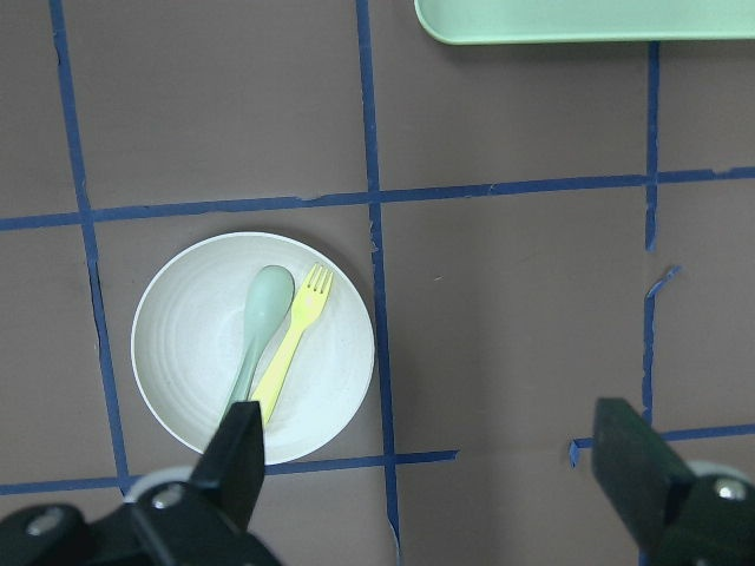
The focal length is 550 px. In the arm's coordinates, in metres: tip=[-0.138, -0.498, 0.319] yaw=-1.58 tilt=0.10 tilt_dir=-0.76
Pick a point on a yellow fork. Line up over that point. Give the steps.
Yellow fork: pixel (295, 342)
Going straight down, the gripper lands at: (383, 277)
Offset right in the image: about -0.077 m
Offset up in the image: about -0.052 m
Image right, in the arm's axes = (cos(yaw), sin(yaw)) = (cos(-1.58), sin(-1.58)) = (-0.009, -1.000)
Image up, in the arm's axes = (-sin(yaw), cos(yaw)) = (1.000, -0.009)
Move = offset right * image right + offset up * image up = -0.077 * (-0.009, -1.000) + (-0.052) * (1.000, -0.009) = (-0.051, 0.077) m
Goal = tip + move = (-0.138, -0.498) + (-0.051, 0.077) = (-0.189, -0.421) m
Length of the move = sqrt((-0.051)^2 + 0.077^2) = 0.092 m
Lined up already (within 0.02 m)? 0.092 >= 0.02, so no
